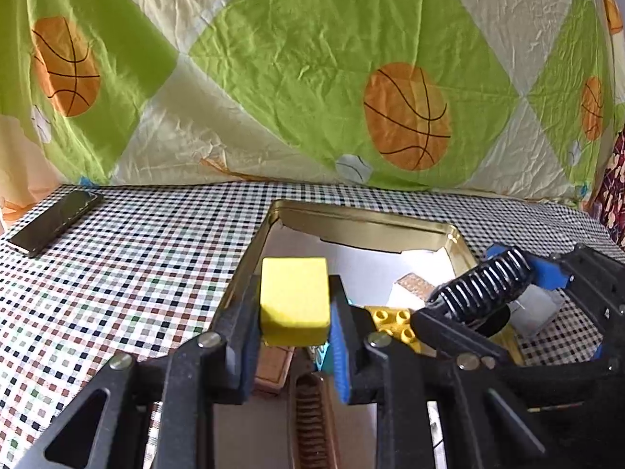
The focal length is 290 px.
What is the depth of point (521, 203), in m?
0.464
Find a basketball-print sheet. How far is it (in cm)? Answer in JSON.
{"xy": [303, 27], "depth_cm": 31.6}
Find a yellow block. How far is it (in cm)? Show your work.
Pixel: (294, 300)
Edge pixels: (259, 302), (329, 302)
Span in pixels = 329 - 259 = 70 px
Real span: about 2.5 cm
Depth = focal length * real span / span in pixels = 290 * 2.5 / 70 = 10.4 cm
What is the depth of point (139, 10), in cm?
28.5
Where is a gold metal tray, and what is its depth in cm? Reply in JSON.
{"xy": [353, 214], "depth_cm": 29.6}
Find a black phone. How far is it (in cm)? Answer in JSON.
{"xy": [56, 221], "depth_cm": 29.9}
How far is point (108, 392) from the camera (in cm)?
5.1
